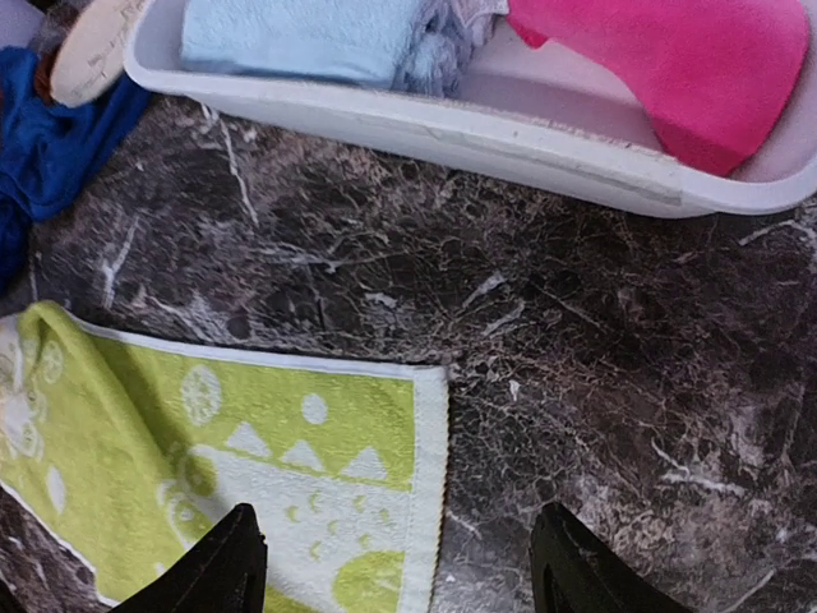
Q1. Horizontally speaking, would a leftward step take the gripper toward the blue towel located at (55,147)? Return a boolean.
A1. true

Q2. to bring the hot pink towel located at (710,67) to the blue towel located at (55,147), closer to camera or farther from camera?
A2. farther

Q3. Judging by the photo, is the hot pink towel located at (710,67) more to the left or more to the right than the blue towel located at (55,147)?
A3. right

